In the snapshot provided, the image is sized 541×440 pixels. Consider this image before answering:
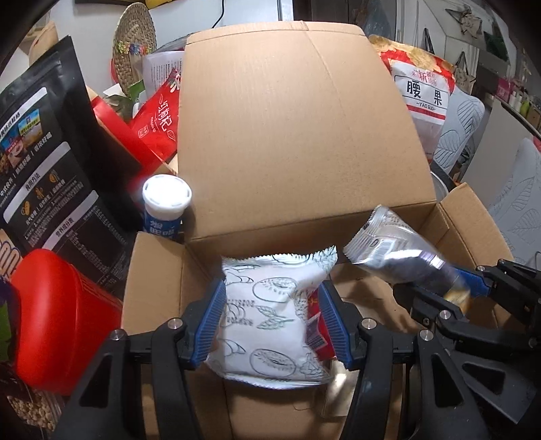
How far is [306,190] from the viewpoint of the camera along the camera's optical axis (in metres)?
0.15

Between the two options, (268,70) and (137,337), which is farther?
(268,70)

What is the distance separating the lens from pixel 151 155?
0.14m

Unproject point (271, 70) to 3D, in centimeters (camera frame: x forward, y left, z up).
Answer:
(15.2, -0.1, 14.8)

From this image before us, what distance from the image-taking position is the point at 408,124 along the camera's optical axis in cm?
15.5

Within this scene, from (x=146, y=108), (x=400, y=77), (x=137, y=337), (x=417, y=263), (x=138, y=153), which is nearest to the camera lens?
(x=137, y=337)

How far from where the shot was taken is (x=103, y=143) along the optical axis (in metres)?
0.11

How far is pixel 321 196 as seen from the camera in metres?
0.15

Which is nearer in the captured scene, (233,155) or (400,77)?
(233,155)

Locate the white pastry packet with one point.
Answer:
(271, 322)

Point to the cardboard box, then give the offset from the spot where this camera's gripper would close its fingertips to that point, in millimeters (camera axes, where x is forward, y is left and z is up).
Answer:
[304,135], offset (20, -28, 108)

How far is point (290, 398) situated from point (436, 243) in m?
0.21

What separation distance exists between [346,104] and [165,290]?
0.20 metres

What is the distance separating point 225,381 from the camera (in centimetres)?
14.8

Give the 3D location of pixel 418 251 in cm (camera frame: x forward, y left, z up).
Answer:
(10.3, -9.1, -1.4)

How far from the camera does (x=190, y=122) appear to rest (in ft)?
0.48

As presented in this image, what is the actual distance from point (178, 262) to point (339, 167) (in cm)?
13.8

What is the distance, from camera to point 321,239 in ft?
0.55
